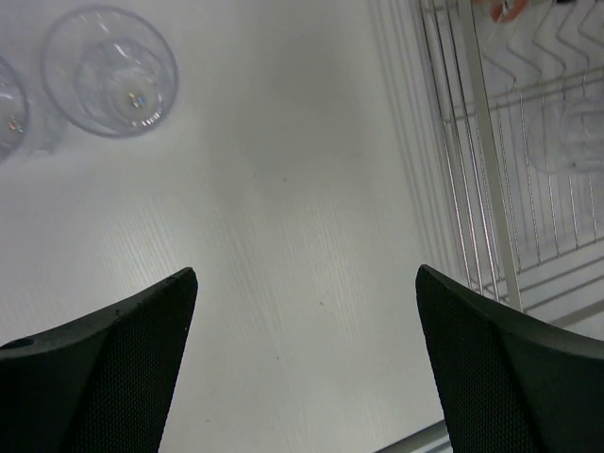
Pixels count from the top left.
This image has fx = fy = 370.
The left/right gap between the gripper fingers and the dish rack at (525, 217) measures 27.1 centimeters right.
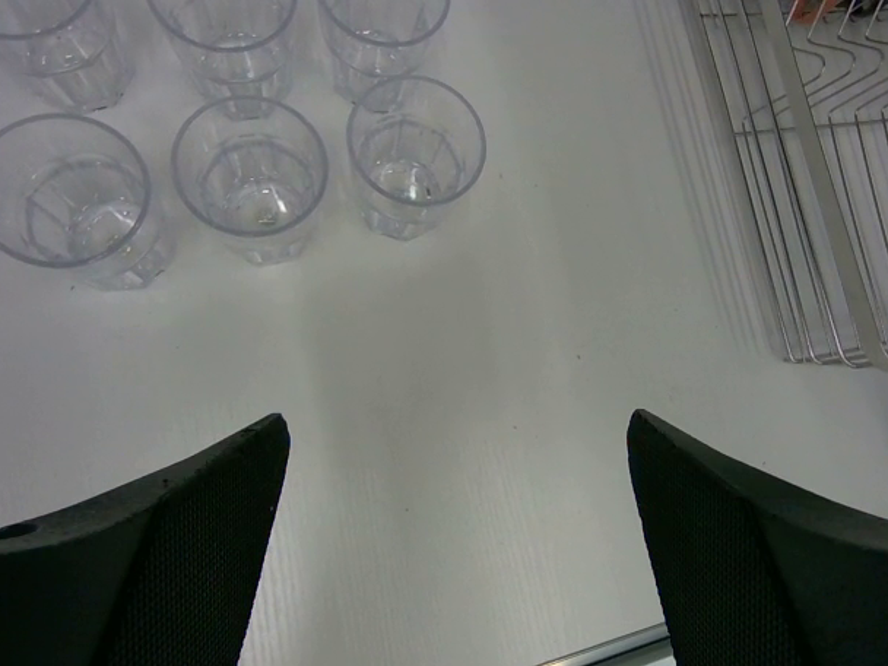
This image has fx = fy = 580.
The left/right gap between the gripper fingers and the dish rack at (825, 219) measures 24.8 centimeters right.
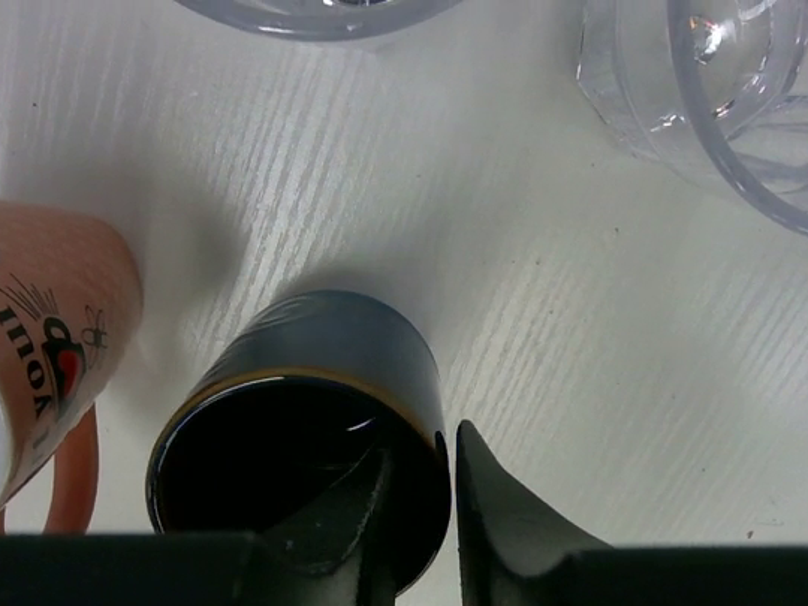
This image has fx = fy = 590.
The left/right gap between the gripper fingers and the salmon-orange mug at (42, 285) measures 7.9 centimeters left.
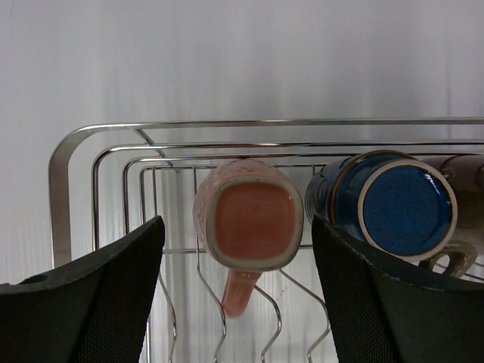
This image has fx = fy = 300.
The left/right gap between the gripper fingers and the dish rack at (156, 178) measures 6.6 centimeters left.
